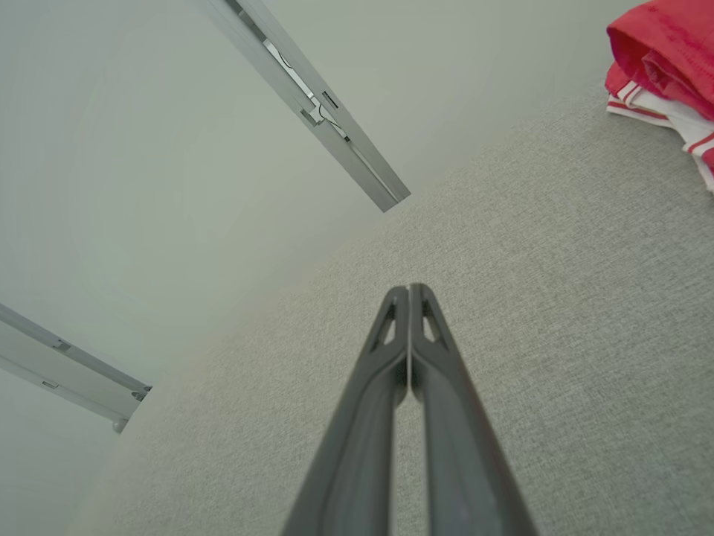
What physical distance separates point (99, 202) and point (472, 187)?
2.735ft

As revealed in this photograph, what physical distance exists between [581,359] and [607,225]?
90 mm

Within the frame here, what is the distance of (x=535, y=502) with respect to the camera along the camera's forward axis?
150 millimetres

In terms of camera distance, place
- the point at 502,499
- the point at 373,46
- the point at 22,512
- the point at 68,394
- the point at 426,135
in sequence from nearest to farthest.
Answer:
the point at 502,499
the point at 373,46
the point at 426,135
the point at 22,512
the point at 68,394

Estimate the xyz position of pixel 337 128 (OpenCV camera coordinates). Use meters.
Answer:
(-0.036, -0.266, 0.704)

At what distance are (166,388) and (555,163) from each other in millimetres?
607

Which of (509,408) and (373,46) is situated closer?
(509,408)

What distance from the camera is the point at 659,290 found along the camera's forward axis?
0.164 m

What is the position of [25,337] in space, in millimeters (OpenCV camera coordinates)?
(-946, 199, 1117)

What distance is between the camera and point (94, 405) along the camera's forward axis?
114.0 cm

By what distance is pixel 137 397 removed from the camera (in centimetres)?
124.4

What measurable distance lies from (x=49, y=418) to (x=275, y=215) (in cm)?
86.3

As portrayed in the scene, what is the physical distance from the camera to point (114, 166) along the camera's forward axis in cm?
78.9

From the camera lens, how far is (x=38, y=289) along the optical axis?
1.004 meters

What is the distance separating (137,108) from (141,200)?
198 millimetres

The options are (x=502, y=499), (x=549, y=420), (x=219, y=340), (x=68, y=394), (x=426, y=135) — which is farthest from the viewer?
(x=68, y=394)

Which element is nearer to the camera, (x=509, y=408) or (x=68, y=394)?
(x=509, y=408)

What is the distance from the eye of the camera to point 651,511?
12.3cm

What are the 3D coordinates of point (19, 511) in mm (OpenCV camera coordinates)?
(-789, 569, 891)

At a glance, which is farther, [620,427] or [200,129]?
[200,129]

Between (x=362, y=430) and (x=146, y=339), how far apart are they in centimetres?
120.9

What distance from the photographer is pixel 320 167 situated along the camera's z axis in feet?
2.461

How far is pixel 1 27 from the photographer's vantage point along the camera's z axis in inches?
25.26
